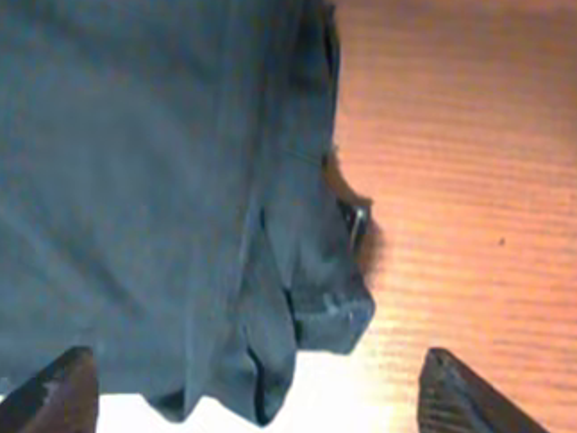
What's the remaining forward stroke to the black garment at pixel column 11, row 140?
~86 mm
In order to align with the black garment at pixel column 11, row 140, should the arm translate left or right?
left
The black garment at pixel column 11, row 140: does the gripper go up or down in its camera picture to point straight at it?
up
